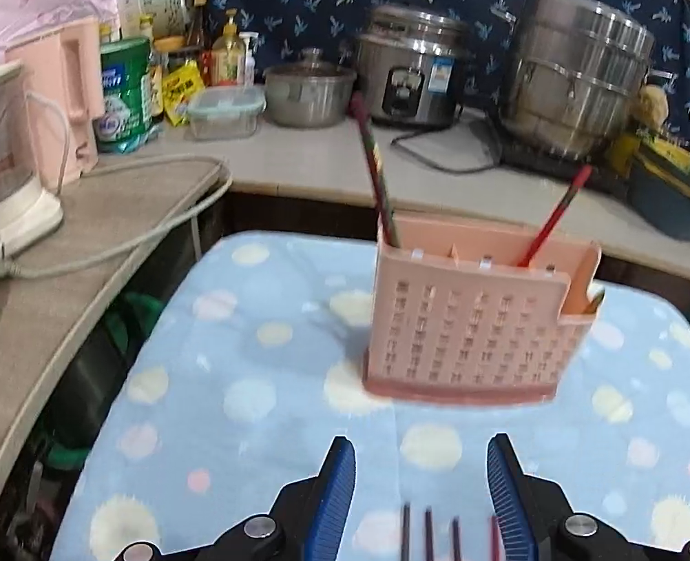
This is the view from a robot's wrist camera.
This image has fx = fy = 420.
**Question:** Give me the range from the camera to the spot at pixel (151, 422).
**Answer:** roughly 32.4 cm

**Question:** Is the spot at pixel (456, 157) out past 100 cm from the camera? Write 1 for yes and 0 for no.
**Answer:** 0

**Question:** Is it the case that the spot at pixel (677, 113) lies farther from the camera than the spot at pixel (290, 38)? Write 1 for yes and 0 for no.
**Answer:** 0

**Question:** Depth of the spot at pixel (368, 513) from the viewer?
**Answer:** roughly 27.2 cm

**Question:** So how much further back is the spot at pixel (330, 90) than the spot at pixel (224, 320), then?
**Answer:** roughly 34.1 cm

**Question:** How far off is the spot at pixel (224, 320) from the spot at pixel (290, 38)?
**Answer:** roughly 93.3 cm

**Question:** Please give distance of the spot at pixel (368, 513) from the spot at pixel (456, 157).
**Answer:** roughly 65.2 cm

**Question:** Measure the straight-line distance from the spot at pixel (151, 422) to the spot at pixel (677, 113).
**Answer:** roughly 125.0 cm

